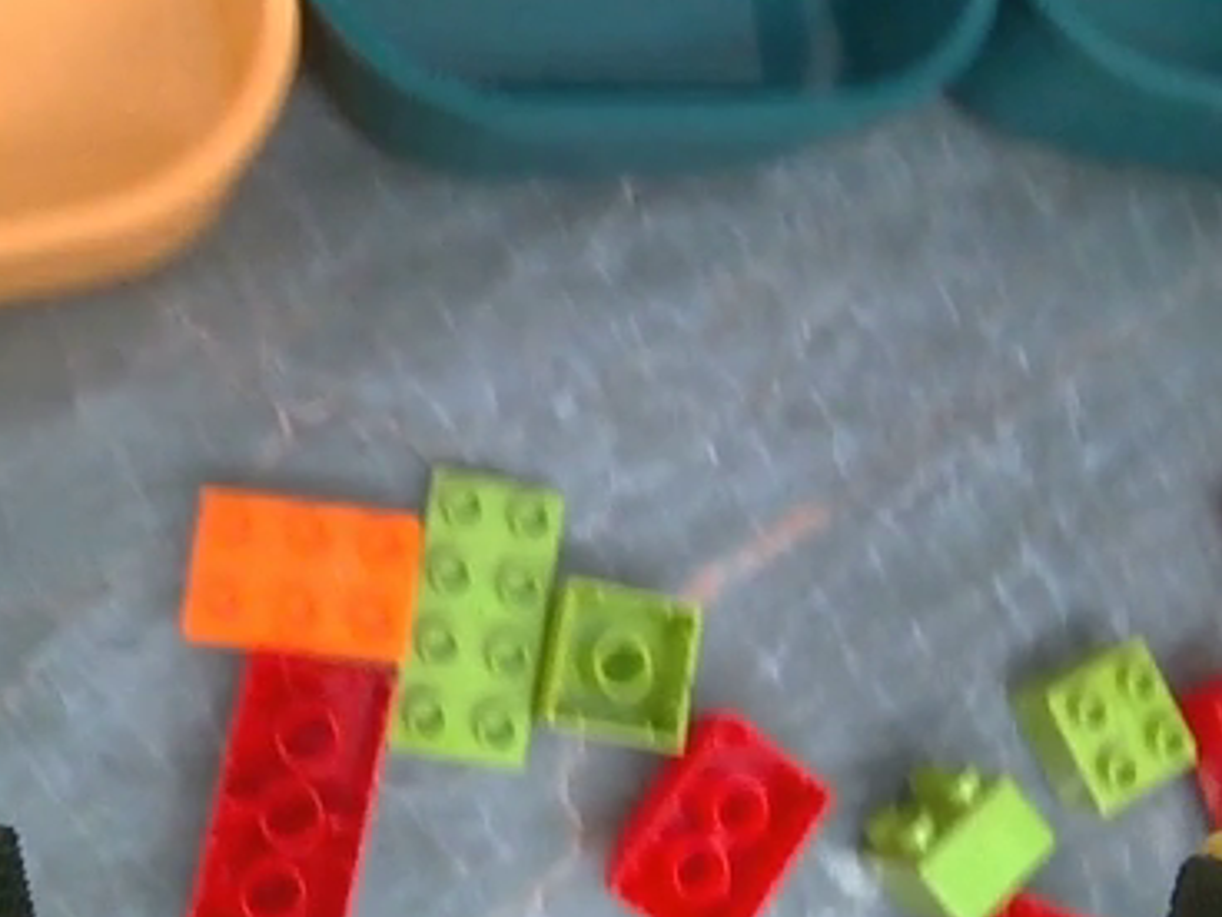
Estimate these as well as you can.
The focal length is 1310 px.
In the camera's view, which way would the orange lego at (290, 576) need to slide to line up with the yellow-green lego at (1104, 725): left or right?
A: left
B: right
B
Which one, the yellow-green lego at (1104, 725) or the orange lego at (290, 576), is not the rightmost of the two?
A: the orange lego
B: the yellow-green lego
A
